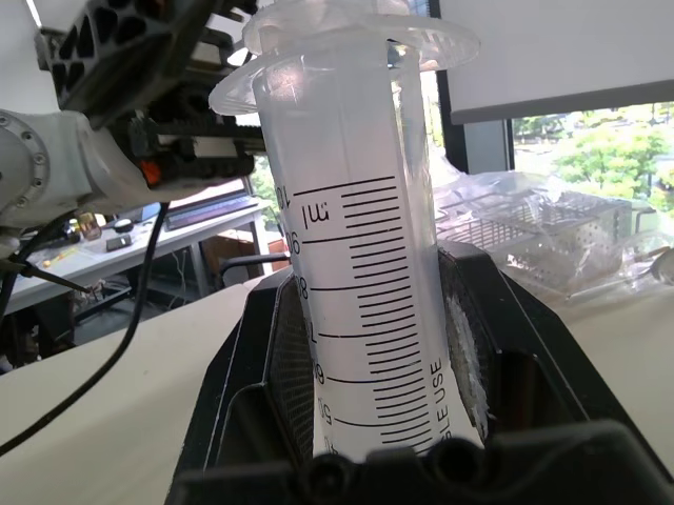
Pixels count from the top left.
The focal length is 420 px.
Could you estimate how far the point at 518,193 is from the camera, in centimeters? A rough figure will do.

43 centimeters

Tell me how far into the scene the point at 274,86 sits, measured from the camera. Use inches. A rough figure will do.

3 inches

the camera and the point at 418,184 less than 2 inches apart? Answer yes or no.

no

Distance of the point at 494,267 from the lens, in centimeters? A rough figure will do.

8 centimeters

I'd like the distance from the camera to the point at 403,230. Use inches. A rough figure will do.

3 inches

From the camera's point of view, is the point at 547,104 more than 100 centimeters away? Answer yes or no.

no

